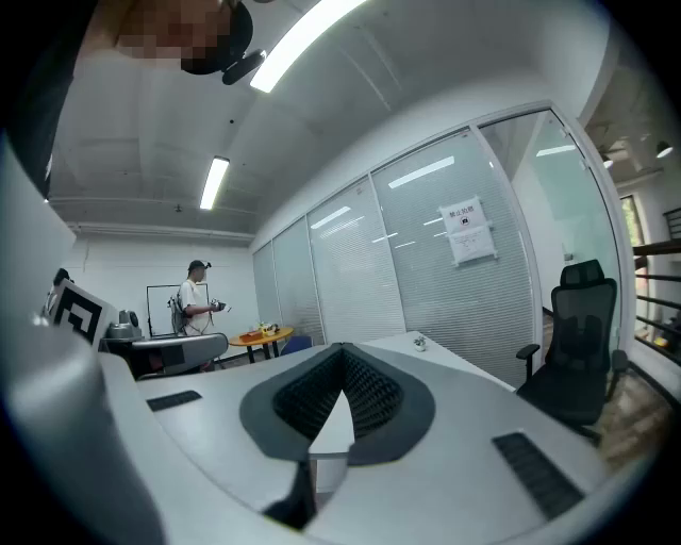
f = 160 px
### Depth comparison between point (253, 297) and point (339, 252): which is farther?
Point (253, 297) is deeper.

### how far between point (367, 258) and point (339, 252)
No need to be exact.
0.4 metres or so.

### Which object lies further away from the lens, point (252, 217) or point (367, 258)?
Point (252, 217).

